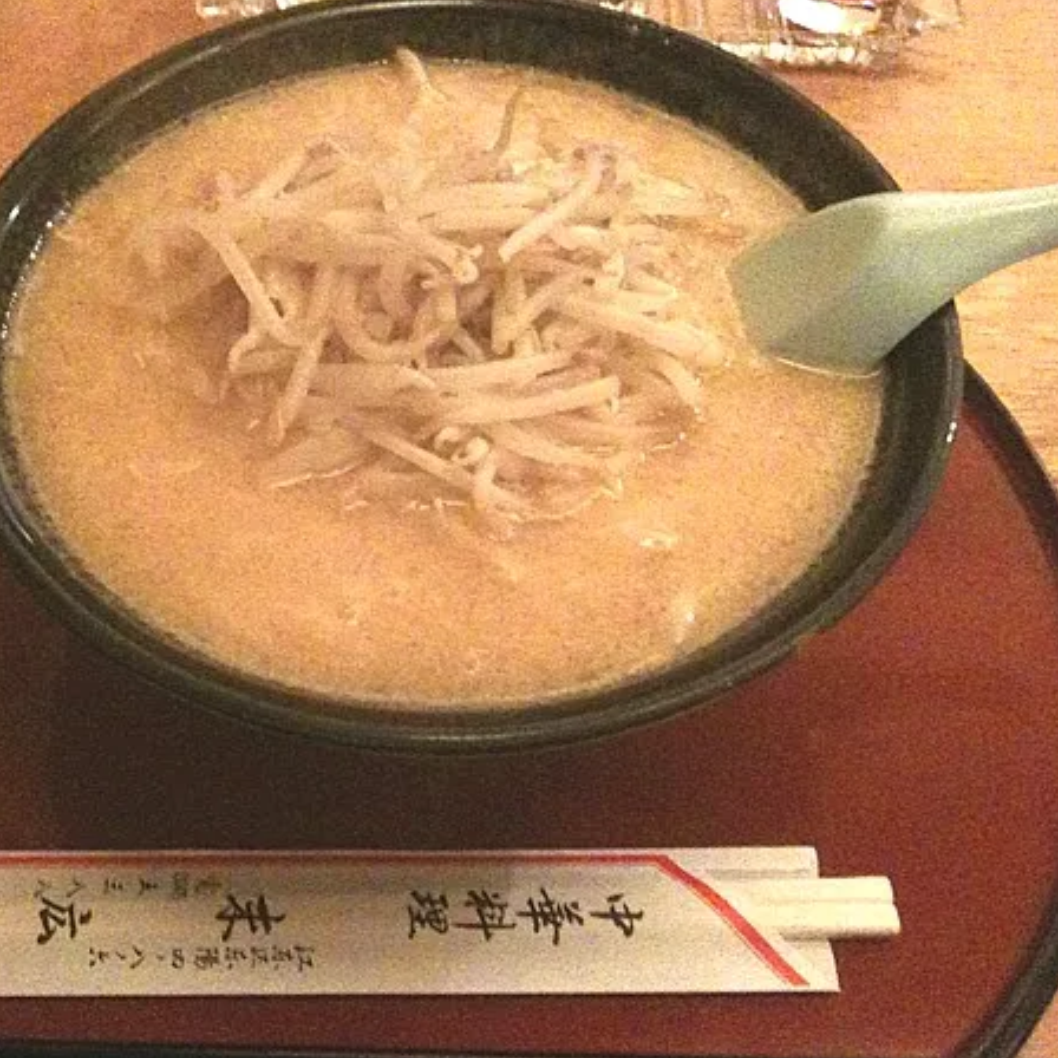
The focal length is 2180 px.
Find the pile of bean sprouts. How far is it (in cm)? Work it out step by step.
Position in the image: (454, 312)
Edges: (147, 265), (723, 350)
Size in pixels = √((723 - 147)² + (350 - 265)²) = 582 px
Actual size ≈ 12.8 cm
Distance from the camera = focal length · actual size / size in pixels = 2180 · 12.8 / 582 = 47.9 cm
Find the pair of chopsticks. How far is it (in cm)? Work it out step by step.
Position in the image: (818, 905)
Edges: (719, 889), (898, 915)
Size in pixels = √((898 - 719)² + (915 - 889)²) = 181 px
Actual size ≈ 3.8 cm
Distance from the camera = focal length · actual size / size in pixels = 2180 · 3.8 / 181 = 45.8 cm
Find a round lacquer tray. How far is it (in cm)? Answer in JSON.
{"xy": [126, 766], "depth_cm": 48.0}
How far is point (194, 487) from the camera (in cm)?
47.3
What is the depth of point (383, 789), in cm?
47.5
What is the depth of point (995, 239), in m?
0.480
